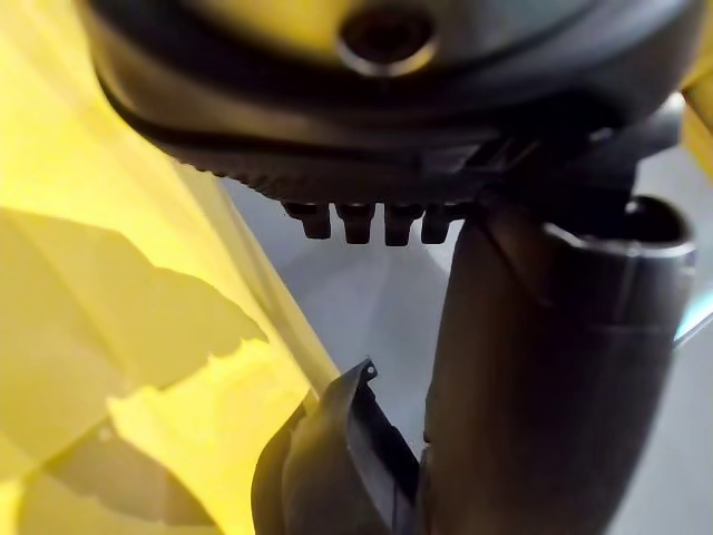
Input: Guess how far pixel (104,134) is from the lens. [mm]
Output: 178 mm
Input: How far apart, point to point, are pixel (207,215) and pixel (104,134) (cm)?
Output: 6.5 cm
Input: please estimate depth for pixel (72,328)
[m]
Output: 0.112 m
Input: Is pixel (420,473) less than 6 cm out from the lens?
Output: no
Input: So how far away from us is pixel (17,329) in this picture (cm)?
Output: 10.1 cm
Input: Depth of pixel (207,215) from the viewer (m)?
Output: 0.194 m
